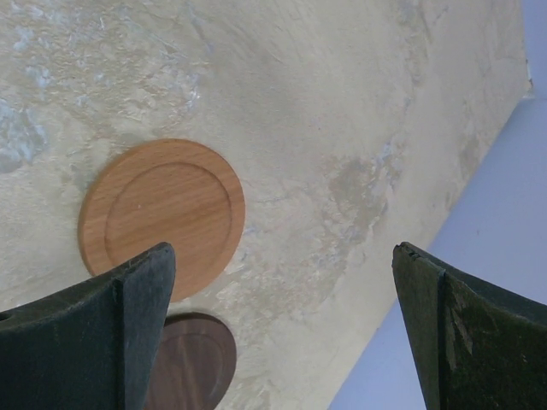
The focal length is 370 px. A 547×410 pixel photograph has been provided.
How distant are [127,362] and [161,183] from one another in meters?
0.101

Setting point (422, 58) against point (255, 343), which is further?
point (422, 58)

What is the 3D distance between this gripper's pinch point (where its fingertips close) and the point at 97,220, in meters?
0.090

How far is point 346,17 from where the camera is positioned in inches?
9.52

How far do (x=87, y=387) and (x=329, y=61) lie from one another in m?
0.222

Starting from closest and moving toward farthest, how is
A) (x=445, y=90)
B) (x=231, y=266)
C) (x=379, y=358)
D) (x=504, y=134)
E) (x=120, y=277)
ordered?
(x=120, y=277)
(x=231, y=266)
(x=445, y=90)
(x=379, y=358)
(x=504, y=134)

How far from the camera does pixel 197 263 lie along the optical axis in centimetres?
21.4

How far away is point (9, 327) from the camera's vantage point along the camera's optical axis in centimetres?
6.7

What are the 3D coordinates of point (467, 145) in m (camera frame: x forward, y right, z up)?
(0.394, 0.210, 0.064)

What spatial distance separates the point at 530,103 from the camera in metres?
0.490

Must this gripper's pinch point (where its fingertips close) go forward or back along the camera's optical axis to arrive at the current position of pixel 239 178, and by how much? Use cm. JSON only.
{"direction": "forward", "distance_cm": 7.4}

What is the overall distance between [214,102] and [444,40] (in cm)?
23.3

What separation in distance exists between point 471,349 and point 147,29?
177mm

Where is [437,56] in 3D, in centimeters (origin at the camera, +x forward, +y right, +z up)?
(31.7, 14.2, 12.9)

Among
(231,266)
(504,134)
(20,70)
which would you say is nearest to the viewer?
(20,70)

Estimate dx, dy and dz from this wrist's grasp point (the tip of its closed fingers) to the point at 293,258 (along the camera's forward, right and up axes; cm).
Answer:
(12.1, 1.1, -2.1)

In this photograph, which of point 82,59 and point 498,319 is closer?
point 498,319

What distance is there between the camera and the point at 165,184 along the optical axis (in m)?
0.190

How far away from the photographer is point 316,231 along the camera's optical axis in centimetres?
27.8

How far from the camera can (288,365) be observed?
0.984 ft

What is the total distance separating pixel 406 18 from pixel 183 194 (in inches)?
8.58

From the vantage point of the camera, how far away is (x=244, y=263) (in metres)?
0.243

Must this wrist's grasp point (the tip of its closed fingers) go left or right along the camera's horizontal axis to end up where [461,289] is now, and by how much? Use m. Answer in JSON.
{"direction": "right", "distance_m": 0.044}

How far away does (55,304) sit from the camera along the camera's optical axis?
0.284 feet

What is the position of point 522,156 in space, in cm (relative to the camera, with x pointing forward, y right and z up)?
(44.5, 30.8, 6.0)

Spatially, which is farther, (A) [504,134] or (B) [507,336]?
(A) [504,134]

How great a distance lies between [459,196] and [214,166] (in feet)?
1.053
